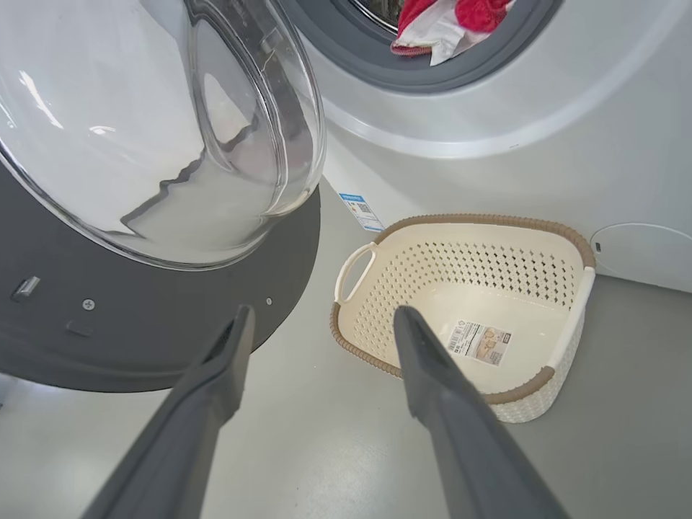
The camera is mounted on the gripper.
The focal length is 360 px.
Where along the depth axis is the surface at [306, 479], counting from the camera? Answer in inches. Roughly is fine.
The surface at [306, 479] sits about 19 inches away.
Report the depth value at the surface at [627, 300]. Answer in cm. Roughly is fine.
It's 44 centimeters away.
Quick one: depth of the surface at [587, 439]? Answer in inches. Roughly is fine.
Approximately 15 inches.
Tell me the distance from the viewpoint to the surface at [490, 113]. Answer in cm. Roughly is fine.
It's about 37 centimeters away.
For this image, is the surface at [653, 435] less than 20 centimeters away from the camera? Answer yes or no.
No
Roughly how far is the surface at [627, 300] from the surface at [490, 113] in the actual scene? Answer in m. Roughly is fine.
Straight line: 0.28 meters.
